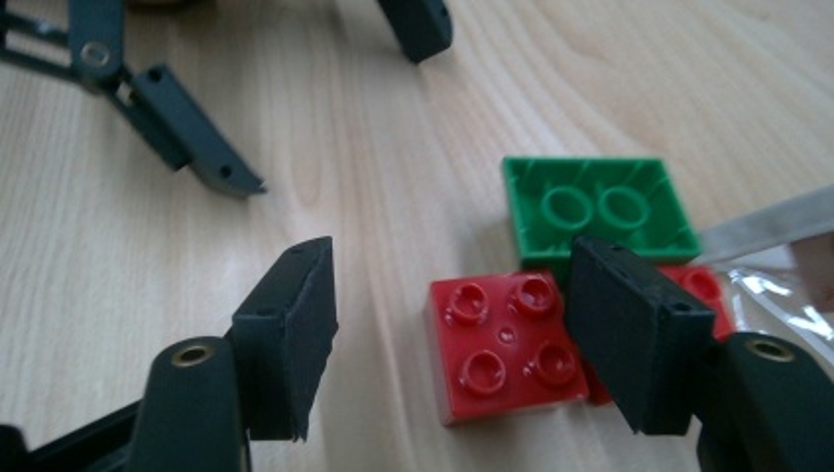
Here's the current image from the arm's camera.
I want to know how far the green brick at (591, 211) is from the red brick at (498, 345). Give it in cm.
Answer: 3.7
